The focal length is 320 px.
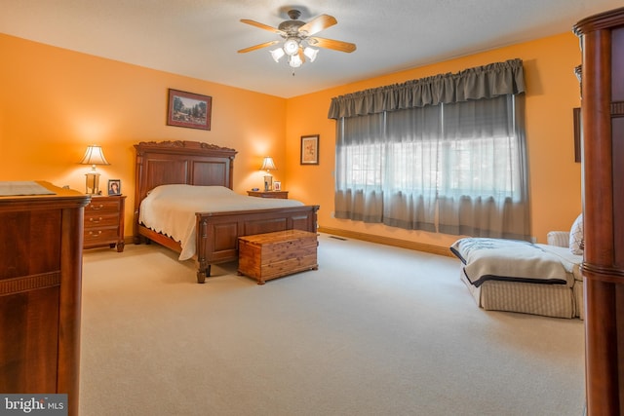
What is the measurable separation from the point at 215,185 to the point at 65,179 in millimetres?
2078

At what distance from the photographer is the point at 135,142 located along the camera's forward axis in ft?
16.0

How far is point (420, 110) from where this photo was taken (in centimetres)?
462

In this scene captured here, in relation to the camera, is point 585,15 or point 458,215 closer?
point 585,15

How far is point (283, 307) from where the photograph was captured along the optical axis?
8.55 feet

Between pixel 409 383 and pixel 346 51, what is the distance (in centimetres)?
300

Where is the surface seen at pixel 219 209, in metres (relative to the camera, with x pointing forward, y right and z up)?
(3.37, -0.97, -0.02)

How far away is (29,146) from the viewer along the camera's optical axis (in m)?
4.04

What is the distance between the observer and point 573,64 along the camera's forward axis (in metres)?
3.48

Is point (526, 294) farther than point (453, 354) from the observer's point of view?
Yes

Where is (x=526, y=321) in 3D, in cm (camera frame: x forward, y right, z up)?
(241, 162, -85)

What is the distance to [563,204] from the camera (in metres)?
3.56

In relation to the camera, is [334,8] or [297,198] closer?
[334,8]

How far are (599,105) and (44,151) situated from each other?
536 cm

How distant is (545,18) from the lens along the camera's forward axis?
323 centimetres

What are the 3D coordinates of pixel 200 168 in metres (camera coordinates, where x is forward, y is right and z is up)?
(5.46, -1.90, 0.68)

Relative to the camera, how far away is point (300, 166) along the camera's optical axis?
6.55m

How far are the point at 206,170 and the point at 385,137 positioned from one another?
3059 millimetres

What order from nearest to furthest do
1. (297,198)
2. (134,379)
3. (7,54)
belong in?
(134,379)
(7,54)
(297,198)

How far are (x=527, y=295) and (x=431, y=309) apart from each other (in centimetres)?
74

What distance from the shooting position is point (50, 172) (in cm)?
420

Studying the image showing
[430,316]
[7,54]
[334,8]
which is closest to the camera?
[430,316]

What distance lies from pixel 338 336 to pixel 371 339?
0.71 ft
